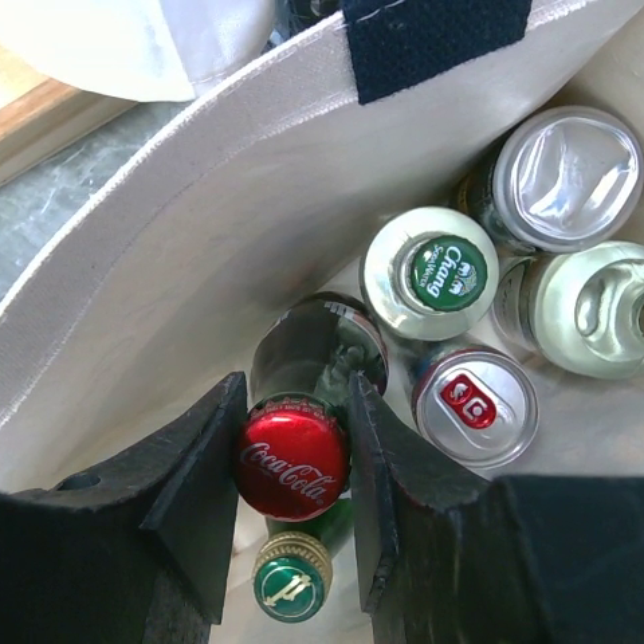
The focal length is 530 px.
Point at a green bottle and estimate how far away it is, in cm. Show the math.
Pixel: (294, 570)
Edge pixels: (263, 546), (331, 565)
Size in the image = √((331 - 263)² + (565 - 546)²) = 71 px
True size ≈ 2.5 cm
Distance from the camera = focal length · true size / size in the image = 530 · 2.5 / 71 = 18.7 cm
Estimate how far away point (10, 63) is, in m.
0.362
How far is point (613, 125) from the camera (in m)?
0.193
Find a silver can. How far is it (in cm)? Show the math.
Pixel: (472, 399)
Edge pixels: (464, 340), (484, 469)
Size in the image = √((484 - 464)² + (469 - 340)²) = 131 px
True size ≈ 5.6 cm
Distance from the camera = focal length · true size / size in the image = 530 · 5.6 / 131 = 22.7 cm
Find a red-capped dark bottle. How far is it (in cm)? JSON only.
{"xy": [291, 468], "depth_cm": 11.8}
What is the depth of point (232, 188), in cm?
14.3
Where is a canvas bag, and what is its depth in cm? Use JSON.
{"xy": [264, 188], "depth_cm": 15.6}
